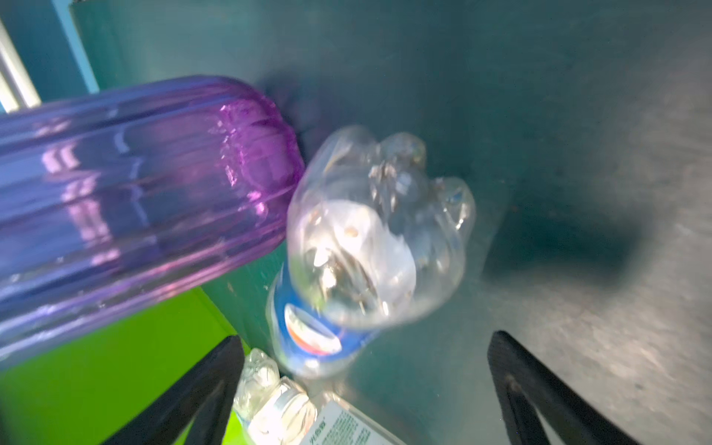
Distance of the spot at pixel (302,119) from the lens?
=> approximately 142 mm
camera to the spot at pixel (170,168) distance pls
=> approximately 110 mm
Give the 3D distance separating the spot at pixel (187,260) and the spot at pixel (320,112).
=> approximately 91 mm
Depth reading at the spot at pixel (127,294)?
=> approximately 101 mm
